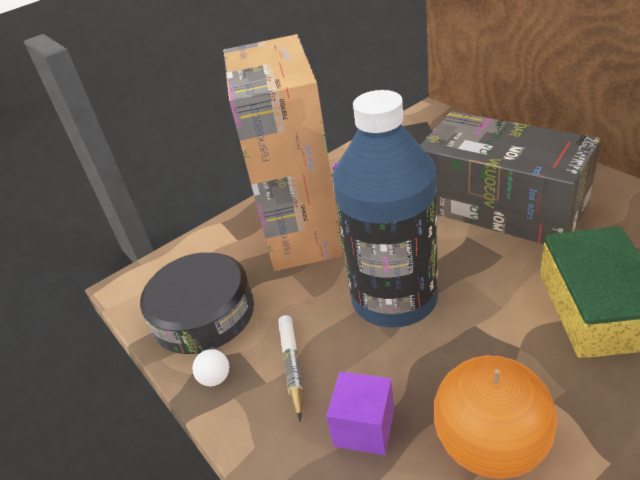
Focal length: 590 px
Prompt: What's the depth of the bottle seen at <387, 216> in this frame in centimetres? Round it. Spell it out.
Response: Thirty-eight centimetres.

Prompt: Need depth of the pen seen at <291, 363> from the camera. Measure in centimetres. Round it. Spell it out.
Response: Forty-two centimetres.

Prompt: Where along the depth axis is the block seen at <361, 412>, counting from the camera in centimetres? Round it. Spell it out.
Response: Thirty-five centimetres.

Prompt: distance camera point <266, 161>
Measure in centimetres. Round it. Spell it out.
Response: Forty-four centimetres.

Prompt: Give me the range from the camera to the box seen at <284, 149>. Measure in centimetres. Round it. Spell it out.
Response: Forty-four centimetres.

Prompt: Point <526, 363> is how far from the camera in centimetres? Round it. Spell it out.
Response: Forty centimetres.

Prompt: What distance separates point <339, 381> from the camera in centimetres? Round it. Spell it out.
Response: Thirty-seven centimetres.

Prompt: What's the camera's distance to point <544, 124> in centimetres? Round it. Spell it out.
Response: Fifty-nine centimetres.

